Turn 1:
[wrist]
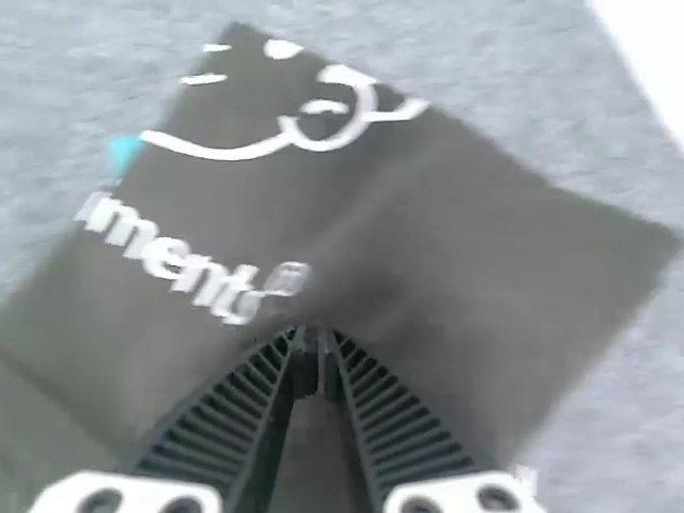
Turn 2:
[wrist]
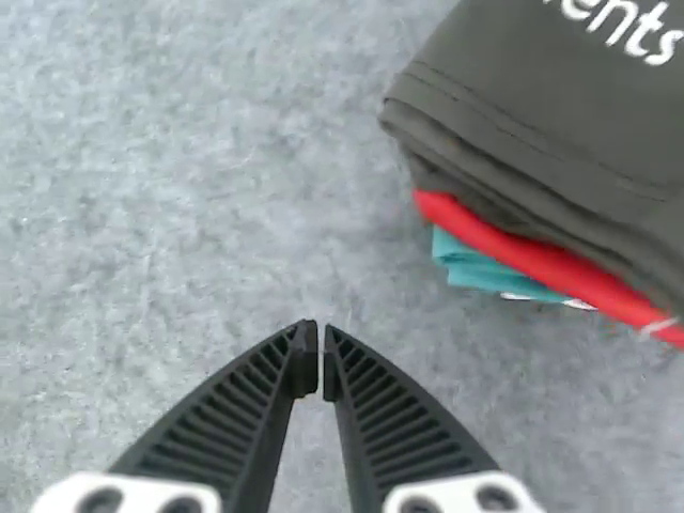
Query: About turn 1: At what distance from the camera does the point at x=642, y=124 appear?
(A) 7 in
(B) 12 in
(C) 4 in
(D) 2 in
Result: B
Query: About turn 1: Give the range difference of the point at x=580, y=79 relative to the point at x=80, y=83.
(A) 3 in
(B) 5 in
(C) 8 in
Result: A
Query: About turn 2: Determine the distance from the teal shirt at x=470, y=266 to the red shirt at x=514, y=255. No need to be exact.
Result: 1 in
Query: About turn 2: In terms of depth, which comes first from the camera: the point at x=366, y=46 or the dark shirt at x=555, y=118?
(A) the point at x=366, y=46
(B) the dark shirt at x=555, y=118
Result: B
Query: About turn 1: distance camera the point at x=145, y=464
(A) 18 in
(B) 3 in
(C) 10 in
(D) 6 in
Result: B
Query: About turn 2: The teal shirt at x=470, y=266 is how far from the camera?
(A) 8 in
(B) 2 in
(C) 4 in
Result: A
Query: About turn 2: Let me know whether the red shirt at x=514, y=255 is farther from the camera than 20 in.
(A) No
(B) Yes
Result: A
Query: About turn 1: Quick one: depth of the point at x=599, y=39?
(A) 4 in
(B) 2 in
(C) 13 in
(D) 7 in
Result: C
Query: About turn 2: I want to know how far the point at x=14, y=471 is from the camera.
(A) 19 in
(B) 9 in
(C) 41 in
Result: B
